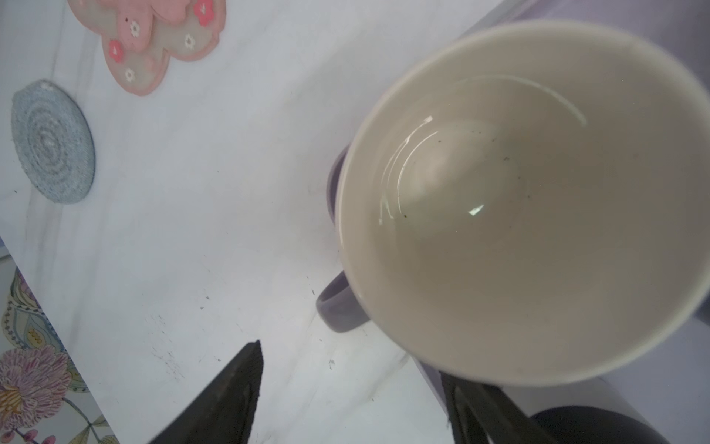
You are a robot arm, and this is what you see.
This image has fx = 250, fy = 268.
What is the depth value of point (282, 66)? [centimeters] roughly 16.2 centimeters
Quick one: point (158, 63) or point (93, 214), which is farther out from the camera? point (93, 214)
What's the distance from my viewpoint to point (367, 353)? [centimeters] roughly 18.3 centimeters
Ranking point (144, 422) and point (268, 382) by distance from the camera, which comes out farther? point (144, 422)
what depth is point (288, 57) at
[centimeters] roughly 16.0 centimeters
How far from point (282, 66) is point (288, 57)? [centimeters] roughly 0.7 centimeters
